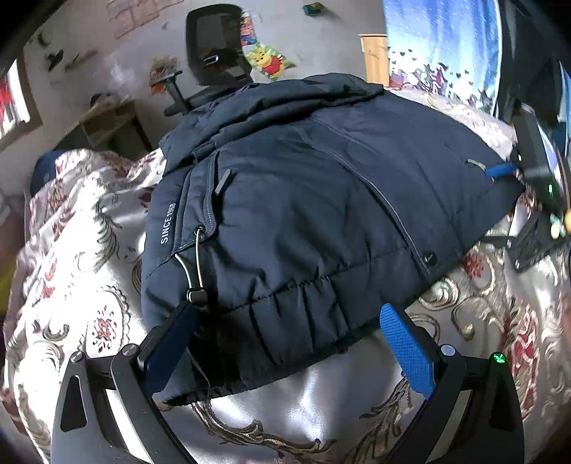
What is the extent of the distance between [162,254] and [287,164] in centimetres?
12.4

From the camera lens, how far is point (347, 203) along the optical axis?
15.7cm

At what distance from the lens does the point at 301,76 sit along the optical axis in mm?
1682

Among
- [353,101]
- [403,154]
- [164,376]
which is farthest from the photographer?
[353,101]

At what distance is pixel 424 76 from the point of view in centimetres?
69.8

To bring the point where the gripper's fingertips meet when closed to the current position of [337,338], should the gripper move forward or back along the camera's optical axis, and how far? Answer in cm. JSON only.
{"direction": "back", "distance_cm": 2.4}

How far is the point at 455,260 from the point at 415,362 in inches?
5.40

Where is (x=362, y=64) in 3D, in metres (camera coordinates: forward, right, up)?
(1.735, 0.853, 1.948)

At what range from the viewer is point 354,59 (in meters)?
1.670

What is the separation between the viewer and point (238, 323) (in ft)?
0.341

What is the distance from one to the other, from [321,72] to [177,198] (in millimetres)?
2284

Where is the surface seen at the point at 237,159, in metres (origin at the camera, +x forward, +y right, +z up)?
(0.196, -0.046, 0.077)

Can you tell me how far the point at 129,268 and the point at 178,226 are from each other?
96 millimetres

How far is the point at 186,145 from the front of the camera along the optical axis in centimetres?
32.2

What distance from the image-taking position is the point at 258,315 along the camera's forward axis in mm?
106

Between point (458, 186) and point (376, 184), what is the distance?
97mm

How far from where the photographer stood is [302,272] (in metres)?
0.121

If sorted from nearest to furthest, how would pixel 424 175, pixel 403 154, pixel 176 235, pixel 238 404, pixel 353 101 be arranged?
pixel 238 404, pixel 176 235, pixel 424 175, pixel 403 154, pixel 353 101

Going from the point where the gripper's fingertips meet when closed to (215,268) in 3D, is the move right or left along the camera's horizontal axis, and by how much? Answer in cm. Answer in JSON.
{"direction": "left", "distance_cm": 4.0}

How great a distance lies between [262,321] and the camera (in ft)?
0.343

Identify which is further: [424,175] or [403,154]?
[403,154]

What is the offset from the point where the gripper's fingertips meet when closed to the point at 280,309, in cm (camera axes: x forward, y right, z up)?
(-2.2, -0.3, -0.1)

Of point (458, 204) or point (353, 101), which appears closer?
point (458, 204)

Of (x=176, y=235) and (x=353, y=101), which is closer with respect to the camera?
(x=176, y=235)

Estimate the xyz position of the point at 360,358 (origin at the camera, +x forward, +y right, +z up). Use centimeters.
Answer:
(12.0, 4.8, -7.6)

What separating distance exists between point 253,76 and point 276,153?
6.372 ft

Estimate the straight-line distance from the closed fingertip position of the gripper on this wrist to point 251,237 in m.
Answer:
0.041
